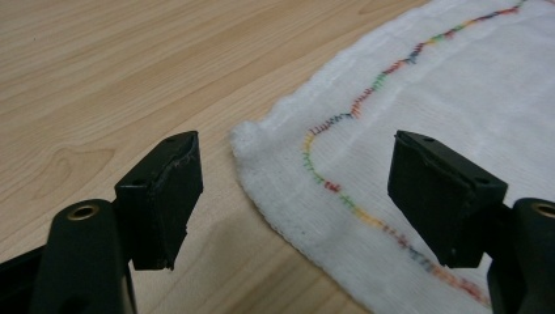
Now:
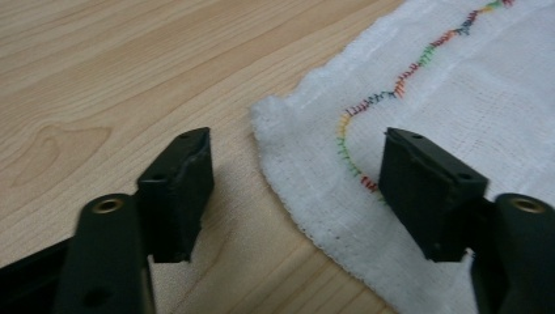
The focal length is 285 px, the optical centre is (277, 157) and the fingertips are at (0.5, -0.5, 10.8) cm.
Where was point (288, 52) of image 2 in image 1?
[263, 83]
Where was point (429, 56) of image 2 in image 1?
[381, 83]
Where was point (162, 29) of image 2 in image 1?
[158, 64]
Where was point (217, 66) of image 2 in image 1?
[203, 95]
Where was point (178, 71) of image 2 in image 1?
[170, 100]
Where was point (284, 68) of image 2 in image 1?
[259, 96]
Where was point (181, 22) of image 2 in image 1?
[173, 58]
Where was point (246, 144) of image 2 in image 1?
[226, 160]
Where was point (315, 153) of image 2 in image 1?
[284, 166]
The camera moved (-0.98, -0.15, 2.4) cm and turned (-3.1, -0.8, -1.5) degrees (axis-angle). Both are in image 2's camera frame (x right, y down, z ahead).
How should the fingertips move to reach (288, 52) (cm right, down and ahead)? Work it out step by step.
Match in image 1: (263, 83)
Lens distortion: small
Without the rotation = (263, 83) rotated by (3.1, 0.8, 1.5) degrees = (269, 66)
Disparity in x = 269 - 288 = -19 px
Pixels from centre = 269 - 277 = -8 px
Depth = (focal length · move right - pixels from centre · move ahead) / disparity = (285 · (-0.98) - (-8) · 2.4) / (-19) = (-279.3 - (-19.2)) / (-19) = -260.1 / (-19) = 13.7 cm
Right of the camera = (x - centre x) · depth / focal length = (288 - 277) · 13.7 / 285 = 0.5 cm
Down from the camera = (y - centre y) · depth / focal length = (52 - 157) · 13.7 / 285 = -5.0 cm
Offset = (right, down, depth) - fingertips = (0.5, -5.0, 13.7) - (0.5, -0.5, 10.8) = (0.0, -4.5, 2.9) cm
Between the fingers? no
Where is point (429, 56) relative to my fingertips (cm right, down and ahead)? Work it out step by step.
Match in image 1: (381, 83)
Lens distortion: small
Without the rotation = (381, 83) rotated by (3.1, 0.8, 1.5) degrees = (389, 69)
Disparity in x = 389 - 429 = -40 px
Pixels from centre = 389 - 277 = 112 px
Depth = (focal length · move right - pixels from centre · move ahead) / disparity = (285 · (-0.98) - 112 · 2.4) / (-40) = (-279.3 - 268.8) / (-40) = -548.1 / (-40) = 13.7 cm
Right of the camera = (x - centre x) · depth / focal length = (429 - 277) · 13.7 / 285 = 7.3 cm
Down from the camera = (y - centre y) · depth / focal length = (56 - 157) · 13.7 / 285 = -4.9 cm
Offset = (right, down, depth) - fingertips = (7.3, -4.9, 13.7) - (0.5, -0.5, 10.8) = (6.8, -4.4, 2.9) cm
Between the fingers? no
